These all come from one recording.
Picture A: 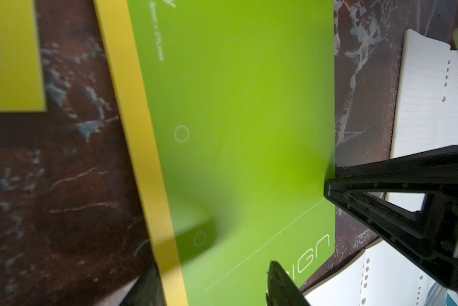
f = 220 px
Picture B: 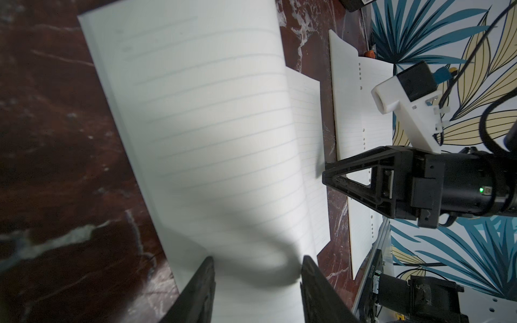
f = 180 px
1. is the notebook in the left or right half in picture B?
Right.
